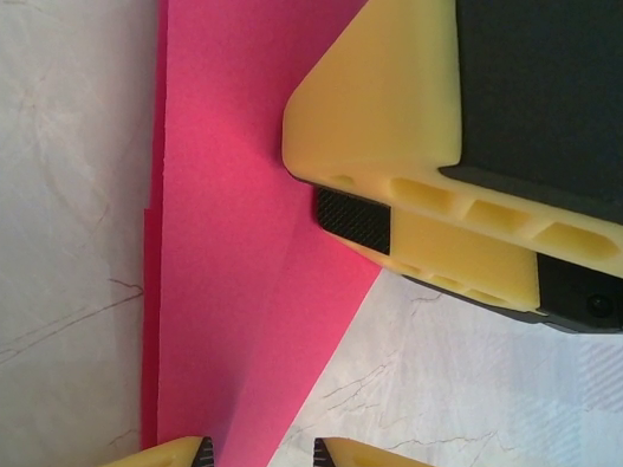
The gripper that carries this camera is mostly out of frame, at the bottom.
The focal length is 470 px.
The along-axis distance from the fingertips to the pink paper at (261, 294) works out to 3 cm.
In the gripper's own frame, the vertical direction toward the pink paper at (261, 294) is up.
